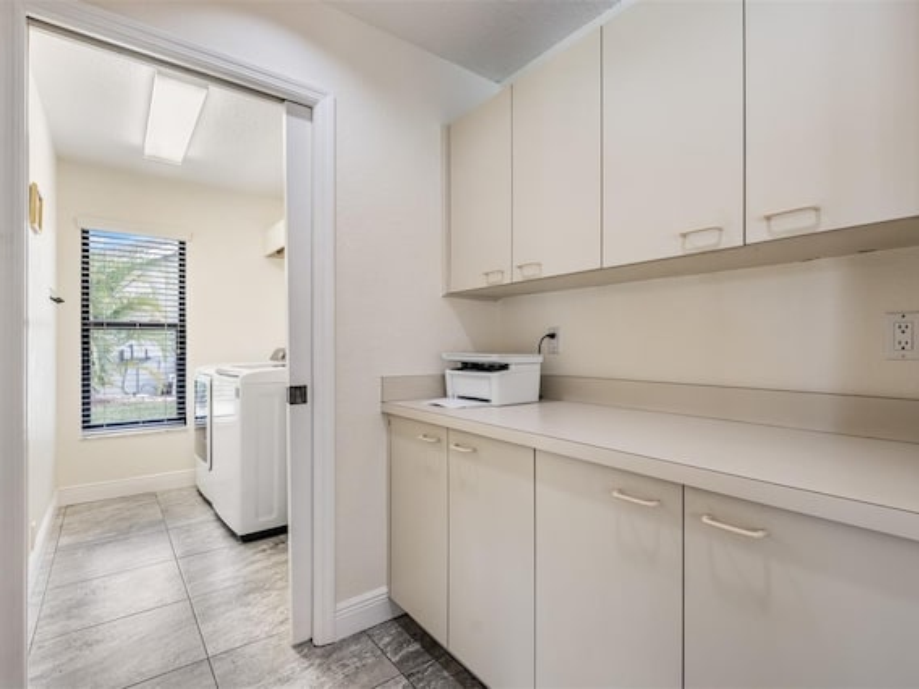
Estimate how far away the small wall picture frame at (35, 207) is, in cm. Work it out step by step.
Endpoints: (35, 182), (35, 233)
True size ≈ 25.9 cm
Size in pixels = 233 - 182 = 51 px
Focal length ≈ 450 px
Depth = focal length · true size / size in pixels = 450 · 25.9 / 51 = 228.5 cm
